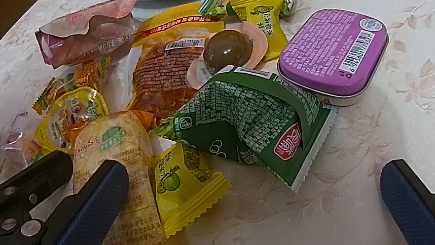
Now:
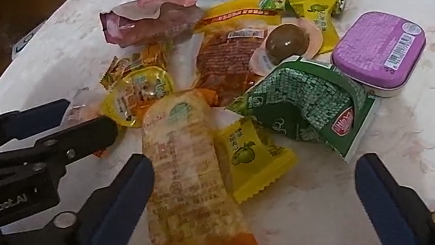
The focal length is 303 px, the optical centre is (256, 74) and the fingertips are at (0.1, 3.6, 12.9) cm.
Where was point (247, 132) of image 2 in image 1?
[176, 156]
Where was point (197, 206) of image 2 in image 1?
out of view
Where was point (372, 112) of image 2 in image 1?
[327, 125]
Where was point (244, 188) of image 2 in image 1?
[172, 221]
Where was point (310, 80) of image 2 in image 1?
[244, 94]
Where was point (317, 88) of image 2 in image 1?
[254, 103]
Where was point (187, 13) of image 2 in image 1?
[122, 25]
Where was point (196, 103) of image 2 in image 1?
[131, 128]
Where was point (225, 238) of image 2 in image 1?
out of view
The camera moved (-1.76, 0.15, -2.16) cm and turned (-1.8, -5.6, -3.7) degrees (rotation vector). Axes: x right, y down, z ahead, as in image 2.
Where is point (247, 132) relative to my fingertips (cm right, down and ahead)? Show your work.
Match in image 1: (176, 156)
Lens distortion: too large to triangulate
Depth by eye: about 14.2 cm
Right of the camera = (x - centre x) * depth / focal length = (247 - 256) * 14.2 / 303 = -0.4 cm
Down from the camera = (y - centre y) * depth / focal length = (132 - 74) * 14.2 / 303 = 2.7 cm
Offset = (right, down, depth) - fingertips = (-0.4, 2.7, 14.2) - (0.1, 3.6, 12.9) = (-0.5, -0.9, 1.3) cm
Would the fingertips close on that exact spot? maybe
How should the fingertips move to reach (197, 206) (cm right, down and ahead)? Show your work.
Match in image 1: out of view, so can't triangulate
Depth by eye: about 12.0 cm
Right of the camera: about -2.5 cm
Down from the camera: about 5.7 cm
Offset = (right, down, depth) - fingertips = (-2.5, 5.7, 12.0) - (0.1, 3.6, 12.9) = (-2.6, 2.1, -0.9) cm
Would the fingertips close on that exact spot? maybe
